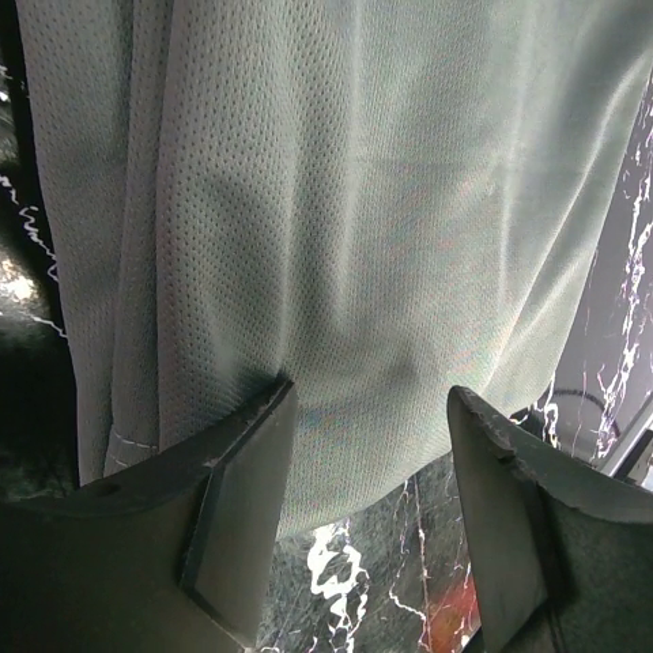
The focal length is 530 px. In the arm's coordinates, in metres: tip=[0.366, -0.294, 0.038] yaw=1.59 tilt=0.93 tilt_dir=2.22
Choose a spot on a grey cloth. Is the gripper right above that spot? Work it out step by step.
Grey cloth: at (347, 196)
Where the gripper would land: (358, 395)
Offset right in the picture ≈ -0.002 m
Offset up in the picture ≈ 0.056 m
Picture right, in the arm's axes = (cos(yaw), sin(yaw)) = (cos(1.59), sin(1.59)) = (-0.019, 1.000)
Picture up, in the arm's axes = (-sin(yaw), cos(yaw)) = (-1.000, -0.019)
Move = offset right × picture right + offset up × picture up = -0.002 × (-0.019, 1.000) + 0.056 × (-1.000, -0.019) = (-0.056, -0.003) m
Goal = tip + move = (0.366, -0.294) + (-0.056, -0.003) = (0.310, -0.297) m
Length of the move = √((-0.056)² + (-0.003)²) = 0.056 m
Lined up (within 0.02 m)? 0.056 ≥ 0.02, so no
